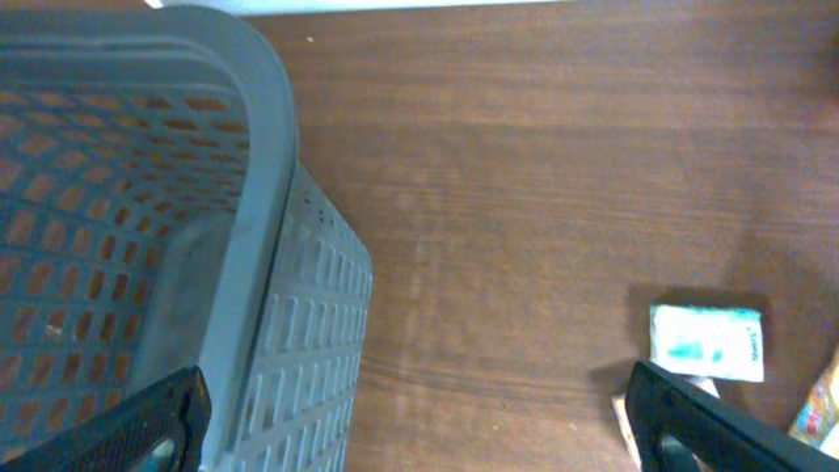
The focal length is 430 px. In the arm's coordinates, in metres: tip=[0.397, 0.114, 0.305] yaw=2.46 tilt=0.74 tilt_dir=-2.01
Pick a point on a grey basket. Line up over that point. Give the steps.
Grey basket: pixel (185, 257)
Where the gripper would land: (489, 358)
Gap right in the image: about -0.306 m
Gap up in the image: about 0.096 m
Image right, in the arm's axes = (cos(yaw), sin(yaw)) = (cos(2.46), sin(2.46)) = (-0.777, 0.630)
Image up, in the arm's axes = (-sin(yaw), cos(yaw)) = (-0.630, -0.777)
Move = gap right * image right + gap up * image up = -0.306 * (-0.777, 0.630) + 0.096 * (-0.630, -0.777) = (0.177, -0.267) m
Goal = tip + move = (0.397, 0.114) + (0.177, -0.267) = (0.574, -0.153) m
Length of the move = sqrt(0.177^2 + (-0.267)^2) = 0.320 m
Lined up to begin with (within 0.02 m)? 0.320 >= 0.02, so no
